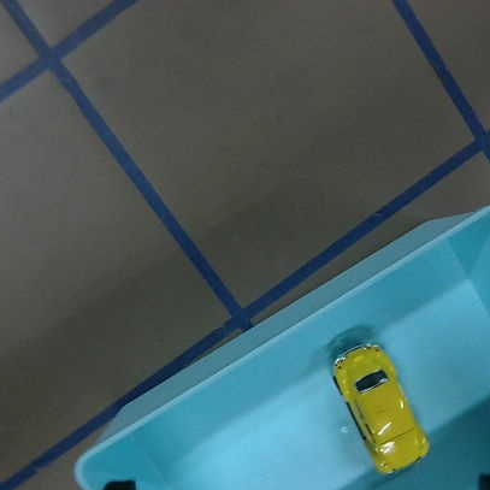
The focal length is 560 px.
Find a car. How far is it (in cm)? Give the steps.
Location: (365, 378)
Opposite edges: (352, 348), (409, 465)
Span in pixels = sqrt((409 - 352)**2 + (465 - 348)**2) = 130 px
True span ~ 10.3 cm
Distance = focal length * true span / span in pixels = 560 * 10.3 / 130 = 44.4 cm
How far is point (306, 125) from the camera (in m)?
0.43
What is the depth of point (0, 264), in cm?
42.5
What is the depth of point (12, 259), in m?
0.43
